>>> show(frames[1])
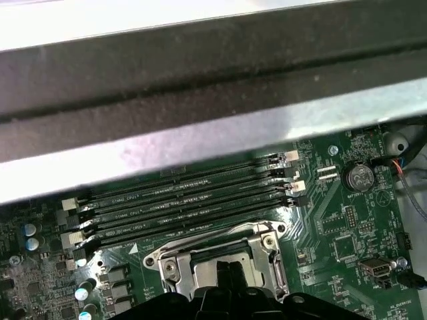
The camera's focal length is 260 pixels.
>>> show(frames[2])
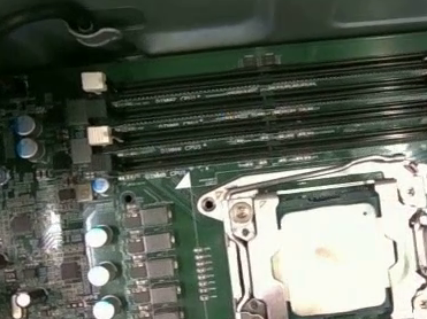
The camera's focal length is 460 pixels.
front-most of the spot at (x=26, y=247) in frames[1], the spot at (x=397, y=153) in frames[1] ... spot at (x=26, y=247) in frames[1]
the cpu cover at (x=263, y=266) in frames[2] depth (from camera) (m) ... 0.176
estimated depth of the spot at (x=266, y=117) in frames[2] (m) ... 0.187
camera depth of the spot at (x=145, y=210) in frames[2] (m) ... 0.180
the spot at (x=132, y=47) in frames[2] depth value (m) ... 0.192
